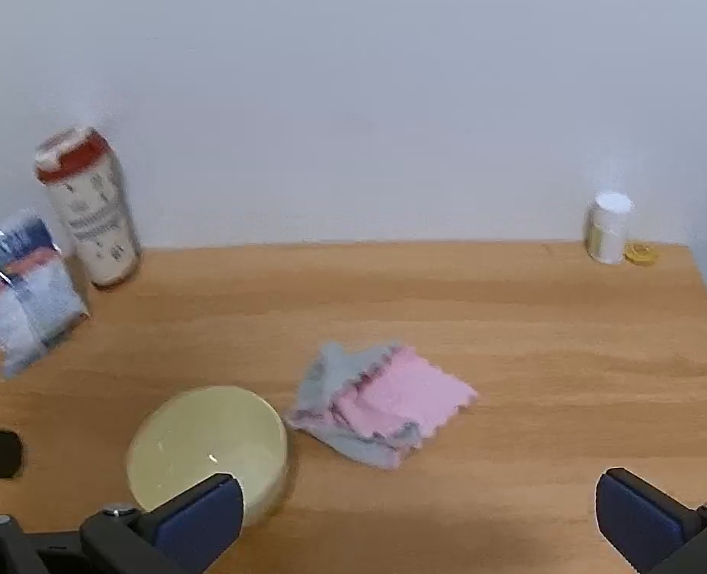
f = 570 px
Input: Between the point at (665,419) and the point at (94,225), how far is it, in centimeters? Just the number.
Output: 60.9
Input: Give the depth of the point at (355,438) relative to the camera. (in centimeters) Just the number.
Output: 42.2
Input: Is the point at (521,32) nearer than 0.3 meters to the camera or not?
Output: Nope
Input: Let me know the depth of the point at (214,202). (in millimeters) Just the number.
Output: 650
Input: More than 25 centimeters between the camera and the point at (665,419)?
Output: Yep
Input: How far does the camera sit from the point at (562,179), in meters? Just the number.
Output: 0.566
